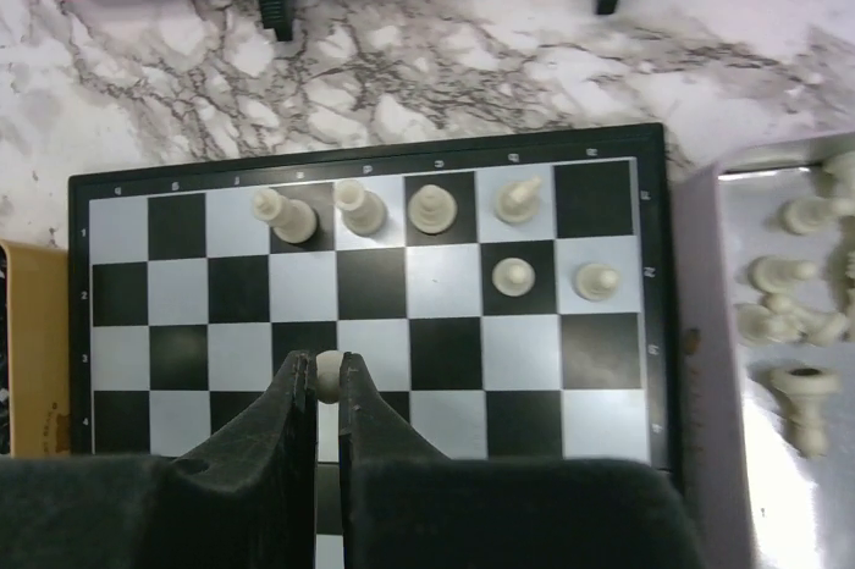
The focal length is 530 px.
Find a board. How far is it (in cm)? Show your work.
Pixel: (531, 375)
Edges: (71, 303), (673, 297)
Apparent size = √((673 - 71)² + (303 - 297)²) = 602 px
Physical size ≈ 27.8 cm
Distance from the camera = focal length × physical size / apparent size = 530 × 27.8 / 602 = 24.5 cm
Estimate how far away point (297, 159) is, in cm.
24.8
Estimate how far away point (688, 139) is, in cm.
23.0
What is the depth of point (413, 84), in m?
0.25
